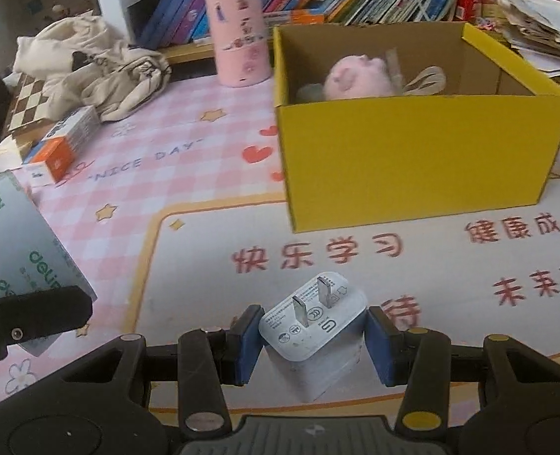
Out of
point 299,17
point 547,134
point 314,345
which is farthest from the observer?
point 299,17

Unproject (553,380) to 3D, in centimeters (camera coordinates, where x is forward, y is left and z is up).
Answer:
(5.8, -5.8, -3.4)

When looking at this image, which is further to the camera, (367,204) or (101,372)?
(367,204)

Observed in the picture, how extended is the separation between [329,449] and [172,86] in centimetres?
64.0

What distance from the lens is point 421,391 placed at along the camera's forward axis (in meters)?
0.063

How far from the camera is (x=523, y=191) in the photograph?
0.284m

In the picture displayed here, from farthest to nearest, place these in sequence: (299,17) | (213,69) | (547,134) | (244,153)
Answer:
(213,69) > (299,17) > (244,153) > (547,134)

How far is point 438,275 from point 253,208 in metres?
0.175

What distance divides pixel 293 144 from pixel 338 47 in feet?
0.720

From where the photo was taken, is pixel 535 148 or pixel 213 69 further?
pixel 213 69

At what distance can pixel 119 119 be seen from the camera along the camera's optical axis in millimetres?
530

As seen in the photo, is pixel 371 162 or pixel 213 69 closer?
pixel 371 162

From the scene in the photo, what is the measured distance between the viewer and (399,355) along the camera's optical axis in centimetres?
9.1

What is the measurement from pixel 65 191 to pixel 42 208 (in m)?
0.038

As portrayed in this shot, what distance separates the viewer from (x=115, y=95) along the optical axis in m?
0.530

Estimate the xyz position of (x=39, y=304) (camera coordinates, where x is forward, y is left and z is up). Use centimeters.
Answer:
(12.0, 9.5, -3.0)

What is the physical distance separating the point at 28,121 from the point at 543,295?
72.1cm

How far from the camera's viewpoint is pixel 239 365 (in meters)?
0.098

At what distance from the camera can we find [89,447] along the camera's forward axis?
4.5cm

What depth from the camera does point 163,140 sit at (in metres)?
0.459

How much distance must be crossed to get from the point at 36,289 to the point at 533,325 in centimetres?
30.3

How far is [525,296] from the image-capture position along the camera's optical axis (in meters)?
0.236

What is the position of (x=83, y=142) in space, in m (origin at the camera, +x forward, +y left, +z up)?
(0.486, 0.295, 0.125)
